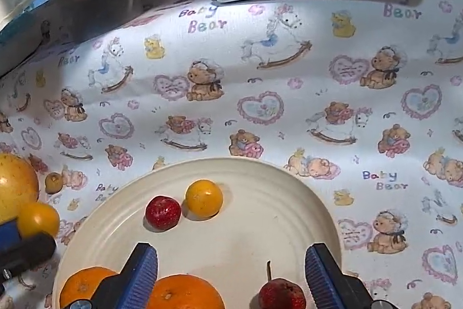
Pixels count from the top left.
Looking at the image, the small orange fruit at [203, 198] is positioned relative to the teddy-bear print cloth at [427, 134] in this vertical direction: down.
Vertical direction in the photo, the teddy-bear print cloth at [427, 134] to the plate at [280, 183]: down.
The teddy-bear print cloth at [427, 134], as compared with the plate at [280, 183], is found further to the right in the image.
